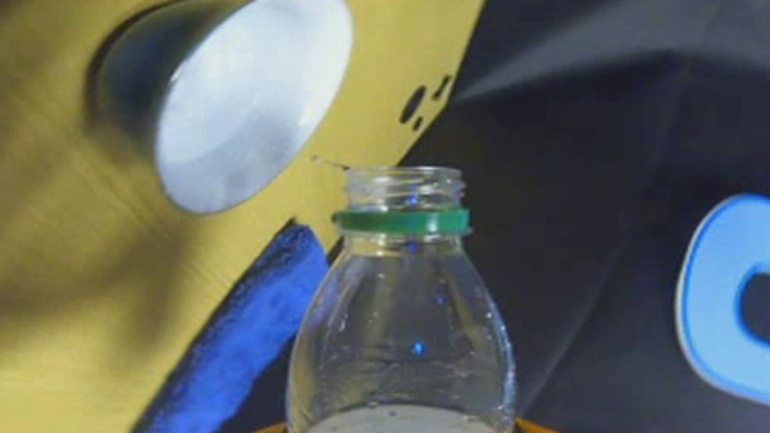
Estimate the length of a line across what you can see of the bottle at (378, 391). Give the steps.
Actual span ~ 5.8 cm
Opposite edges: (287, 391), (514, 391)
Span in the image = 514 - 287 = 227 px
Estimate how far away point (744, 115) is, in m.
0.575
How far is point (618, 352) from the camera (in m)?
0.575
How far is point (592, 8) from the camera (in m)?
0.635
